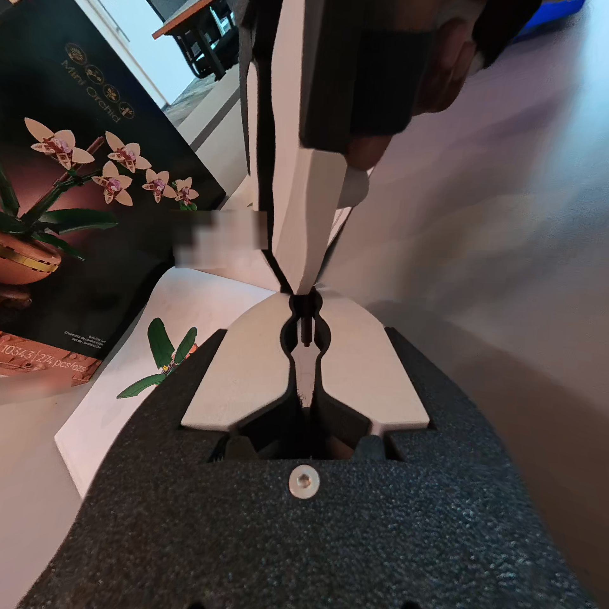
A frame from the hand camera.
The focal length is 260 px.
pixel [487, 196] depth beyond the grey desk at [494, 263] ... 23 mm
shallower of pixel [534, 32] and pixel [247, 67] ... Pixel [247, 67]
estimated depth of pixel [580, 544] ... 89 mm
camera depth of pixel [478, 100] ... 221 mm
